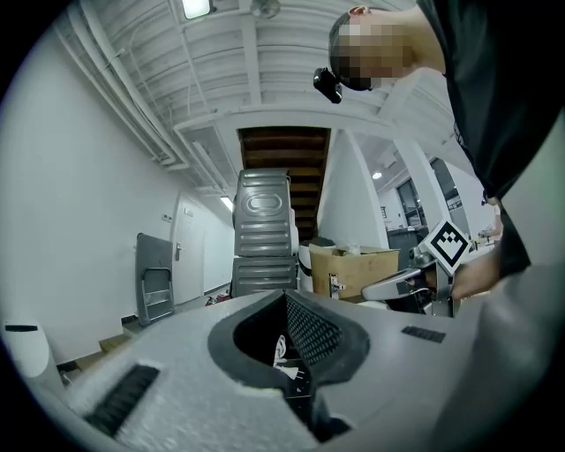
checking depth order, the spot at (355, 293) or the spot at (293, 176) nearer the camera? Tell me briefly.
The spot at (355, 293), it seems.
How far from the spot at (355, 293) is the spot at (335, 119), in m? Tell me briefly.
1.83 metres or so.
What depth does the camera see the spot at (335, 119) at, in m? Tell me briefly.
1.31 metres.
Need depth of the spot at (229, 182) from the camera. Use m. Tell me briefly.
The spot at (229, 182) sits about 2.69 metres away.
What's the 3D distance the spot at (240, 246) to the spot at (229, 182), in m? Tell me briefly.
About 2.13 metres apart.
